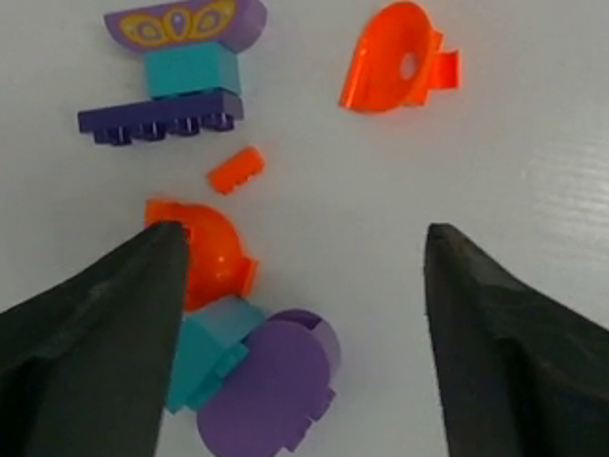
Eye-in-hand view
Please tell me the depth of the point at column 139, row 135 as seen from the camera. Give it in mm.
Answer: 313 mm
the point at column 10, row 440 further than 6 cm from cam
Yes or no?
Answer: Yes
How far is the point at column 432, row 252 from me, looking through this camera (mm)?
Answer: 141 mm
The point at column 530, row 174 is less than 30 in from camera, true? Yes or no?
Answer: Yes
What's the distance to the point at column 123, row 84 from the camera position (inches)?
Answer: 13.3 in
